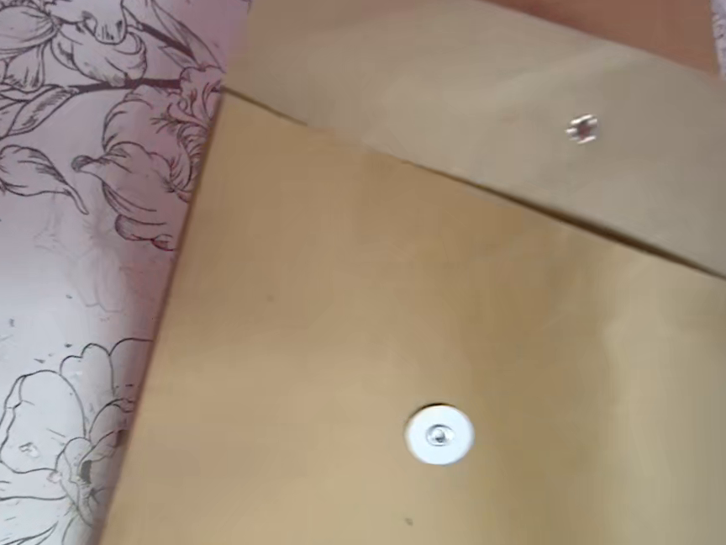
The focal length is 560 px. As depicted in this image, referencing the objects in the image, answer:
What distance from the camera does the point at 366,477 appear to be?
0.186 metres

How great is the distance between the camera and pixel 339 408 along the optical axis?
0.182 m

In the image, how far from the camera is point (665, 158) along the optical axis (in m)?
0.199

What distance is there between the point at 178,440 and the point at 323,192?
0.087 meters

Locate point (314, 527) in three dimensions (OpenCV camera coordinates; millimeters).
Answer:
(-17, 81, 185)

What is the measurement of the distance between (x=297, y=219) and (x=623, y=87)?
10.0cm

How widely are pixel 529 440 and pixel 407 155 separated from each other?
9.4 centimetres

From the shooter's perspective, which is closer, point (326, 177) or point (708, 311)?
point (326, 177)

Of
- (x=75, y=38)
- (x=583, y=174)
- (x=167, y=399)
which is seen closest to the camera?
(x=167, y=399)

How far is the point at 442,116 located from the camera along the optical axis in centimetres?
18.3

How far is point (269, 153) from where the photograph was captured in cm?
17.3

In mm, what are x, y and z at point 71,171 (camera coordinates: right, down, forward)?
(-116, -38, 211)

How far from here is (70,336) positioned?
202 millimetres

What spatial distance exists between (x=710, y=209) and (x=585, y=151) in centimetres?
4.2

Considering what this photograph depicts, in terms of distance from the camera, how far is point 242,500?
18.0 cm

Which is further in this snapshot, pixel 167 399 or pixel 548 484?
pixel 548 484

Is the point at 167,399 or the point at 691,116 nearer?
the point at 167,399

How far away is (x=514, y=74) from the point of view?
0.614ft

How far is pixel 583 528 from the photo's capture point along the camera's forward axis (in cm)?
20.2

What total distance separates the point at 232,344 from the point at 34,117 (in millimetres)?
119

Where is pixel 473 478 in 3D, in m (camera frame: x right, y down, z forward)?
(0.034, 0.064, 0.193)

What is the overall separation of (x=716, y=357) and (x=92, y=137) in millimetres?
229

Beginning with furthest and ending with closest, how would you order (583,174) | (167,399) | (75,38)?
1. (75,38)
2. (583,174)
3. (167,399)
